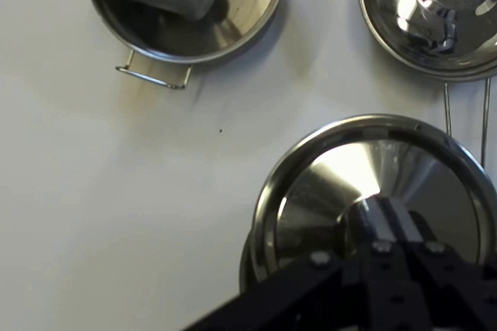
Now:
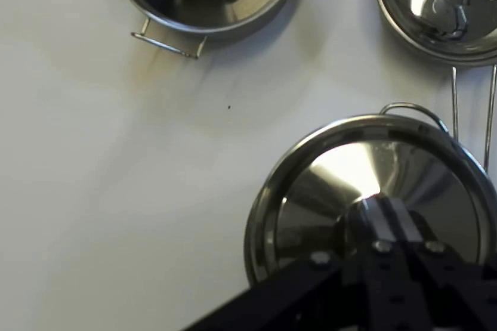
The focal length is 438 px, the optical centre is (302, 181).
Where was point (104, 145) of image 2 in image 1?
[98, 175]
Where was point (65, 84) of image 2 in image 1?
[56, 116]
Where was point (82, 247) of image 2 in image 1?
[83, 277]
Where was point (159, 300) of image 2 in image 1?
[162, 326]
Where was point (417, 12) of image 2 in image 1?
[405, 27]
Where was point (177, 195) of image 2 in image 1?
[174, 222]
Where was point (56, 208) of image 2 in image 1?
[56, 240]
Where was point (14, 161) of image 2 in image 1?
[11, 195]
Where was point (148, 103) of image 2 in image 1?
[139, 131]
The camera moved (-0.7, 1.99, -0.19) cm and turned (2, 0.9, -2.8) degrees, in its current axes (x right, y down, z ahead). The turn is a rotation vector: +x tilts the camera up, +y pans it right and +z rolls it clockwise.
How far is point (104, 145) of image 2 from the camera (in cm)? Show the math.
In image 1: (98, 175)
Lens distortion: small
Without the rotation = (98, 175) rotated by (-2, -0.9, 2.8) degrees = (90, 180)
Disparity in y = 180 - 145 = 35 px
Pixels from centre = 180 - 181 = -1 px
Depth = (focal length × move down - pixels from centre × move ahead) / disparity = (438 × 1.99 - (-1) × (-0.19)) / 35 = (871.62 - 0.19) / 35 = 871.43 / 35 = 24.9 cm
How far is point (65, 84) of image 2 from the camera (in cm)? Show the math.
In image 1: (56, 116)
Lens distortion: small
Without the rotation = (56, 116) rotated by (-2, -0.9, 2.8) degrees = (51, 119)
Disparity in y = 119 - 84 = 35 px
Pixels from centre = 119 - 181 = -62 px
Depth = (focal length × move down - pixels from centre × move ahead) / disparity = (438 × 1.99 - (-62) × (-0.19)) / 35 = (871.62 - 11.78) / 35 = 859.84 / 35 = 24.6 cm
